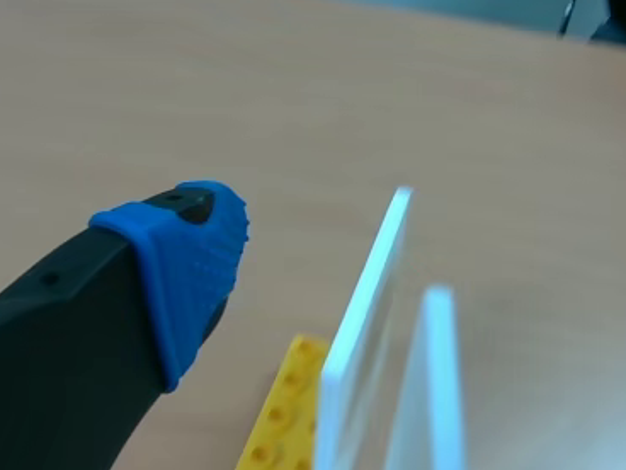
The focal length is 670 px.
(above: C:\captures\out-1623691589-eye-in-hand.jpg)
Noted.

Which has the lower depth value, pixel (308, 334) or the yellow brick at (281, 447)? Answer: The yellow brick at (281, 447)
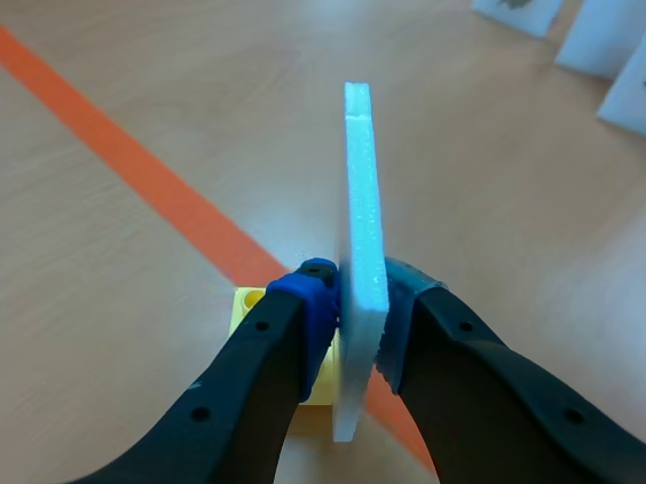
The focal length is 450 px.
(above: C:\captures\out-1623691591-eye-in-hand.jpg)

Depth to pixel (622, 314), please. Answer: 16.6 cm
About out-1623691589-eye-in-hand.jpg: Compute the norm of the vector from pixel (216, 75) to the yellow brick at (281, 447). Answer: 27.1 cm
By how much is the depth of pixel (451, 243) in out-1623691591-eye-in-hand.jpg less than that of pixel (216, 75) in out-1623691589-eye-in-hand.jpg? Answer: 25.7 cm
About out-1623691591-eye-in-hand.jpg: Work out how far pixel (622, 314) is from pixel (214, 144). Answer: 19.0 cm
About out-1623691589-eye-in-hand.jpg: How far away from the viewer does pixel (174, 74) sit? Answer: 43.9 cm
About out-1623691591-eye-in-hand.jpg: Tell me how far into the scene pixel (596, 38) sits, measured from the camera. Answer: 25.7 cm
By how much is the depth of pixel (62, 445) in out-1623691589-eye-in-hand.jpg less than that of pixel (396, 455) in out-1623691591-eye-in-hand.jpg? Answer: 4.6 cm
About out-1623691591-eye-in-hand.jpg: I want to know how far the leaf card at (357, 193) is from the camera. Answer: 7.5 cm
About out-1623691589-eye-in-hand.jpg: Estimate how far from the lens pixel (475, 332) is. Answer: 30.8 cm
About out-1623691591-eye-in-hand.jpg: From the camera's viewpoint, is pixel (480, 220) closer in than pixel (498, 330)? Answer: Nope
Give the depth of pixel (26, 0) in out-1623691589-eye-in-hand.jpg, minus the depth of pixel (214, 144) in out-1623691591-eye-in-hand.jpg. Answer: 26.8 cm
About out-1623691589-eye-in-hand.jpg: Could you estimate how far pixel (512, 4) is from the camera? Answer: 96.0 cm
